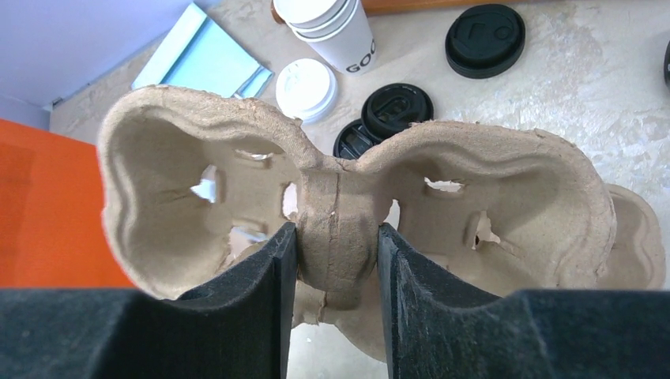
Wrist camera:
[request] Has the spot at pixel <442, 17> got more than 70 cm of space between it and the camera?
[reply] No
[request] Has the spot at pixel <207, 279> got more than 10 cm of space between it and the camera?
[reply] Yes
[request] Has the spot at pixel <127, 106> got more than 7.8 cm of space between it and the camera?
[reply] Yes
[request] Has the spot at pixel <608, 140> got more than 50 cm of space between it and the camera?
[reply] No
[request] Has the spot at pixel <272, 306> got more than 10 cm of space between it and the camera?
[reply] No
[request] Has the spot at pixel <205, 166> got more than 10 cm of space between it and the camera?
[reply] Yes
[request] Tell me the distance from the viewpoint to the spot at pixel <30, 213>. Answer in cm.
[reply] 36.8
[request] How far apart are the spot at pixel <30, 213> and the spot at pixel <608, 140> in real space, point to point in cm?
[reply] 61.7
